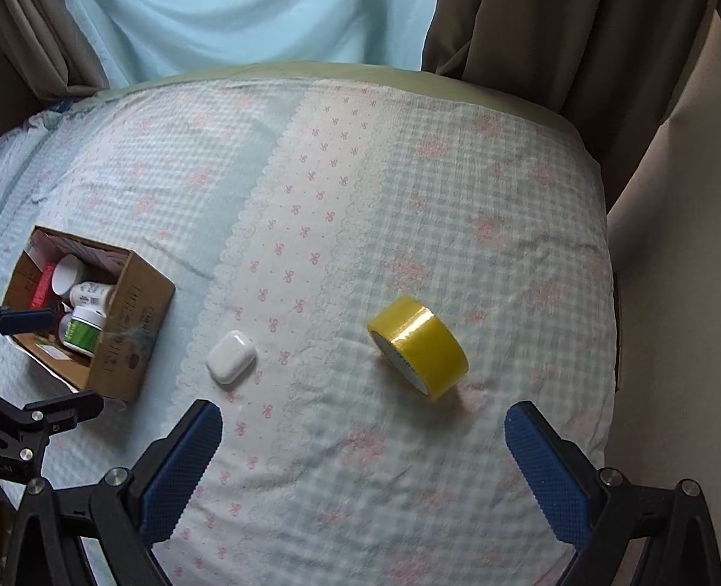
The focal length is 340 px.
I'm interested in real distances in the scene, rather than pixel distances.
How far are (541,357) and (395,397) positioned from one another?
16.5cm

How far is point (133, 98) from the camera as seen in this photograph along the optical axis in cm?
60.5

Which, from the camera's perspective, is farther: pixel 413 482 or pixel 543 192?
pixel 543 192

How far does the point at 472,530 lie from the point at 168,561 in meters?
0.345

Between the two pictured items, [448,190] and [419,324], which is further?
[448,190]

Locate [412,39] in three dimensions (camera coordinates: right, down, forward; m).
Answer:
(0.127, -0.628, 0.650)

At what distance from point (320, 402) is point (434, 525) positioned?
17.2 cm

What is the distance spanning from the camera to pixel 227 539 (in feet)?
0.869

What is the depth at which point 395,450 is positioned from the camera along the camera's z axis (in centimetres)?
30.1

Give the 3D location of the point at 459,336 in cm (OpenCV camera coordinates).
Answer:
(10.4, 4.5, 34.1)

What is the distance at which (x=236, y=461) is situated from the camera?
306mm

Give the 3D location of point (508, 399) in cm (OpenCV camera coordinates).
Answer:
(15.2, 10.7, 30.8)

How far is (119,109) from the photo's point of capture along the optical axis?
0.596 meters

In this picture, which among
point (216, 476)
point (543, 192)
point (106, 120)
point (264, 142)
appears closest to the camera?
point (216, 476)

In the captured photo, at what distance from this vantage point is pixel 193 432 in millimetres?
88

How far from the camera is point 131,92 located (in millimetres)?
622

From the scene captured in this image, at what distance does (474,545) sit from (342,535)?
133mm

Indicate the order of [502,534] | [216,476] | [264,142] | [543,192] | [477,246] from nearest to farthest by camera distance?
1. [502,534]
2. [216,476]
3. [477,246]
4. [543,192]
5. [264,142]

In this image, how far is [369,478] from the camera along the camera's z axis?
11.48 inches

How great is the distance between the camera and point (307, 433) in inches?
12.40

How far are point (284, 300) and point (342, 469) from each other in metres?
0.193

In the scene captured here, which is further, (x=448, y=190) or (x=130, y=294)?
(x=448, y=190)

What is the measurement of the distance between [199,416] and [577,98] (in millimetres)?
754
